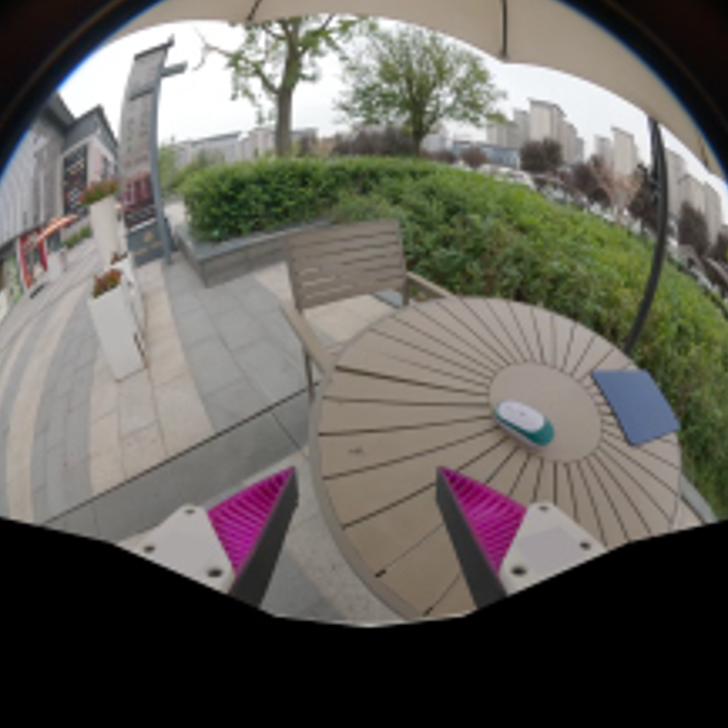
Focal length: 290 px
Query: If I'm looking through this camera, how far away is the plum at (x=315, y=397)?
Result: I can't tell, because I don't see any plum.
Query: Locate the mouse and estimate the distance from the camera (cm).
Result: (x=525, y=421), 38 cm
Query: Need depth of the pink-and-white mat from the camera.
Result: I can't find the pink-and-white mat in this picture.
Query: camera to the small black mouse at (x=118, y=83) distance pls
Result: I can't find the small black mouse in this picture.
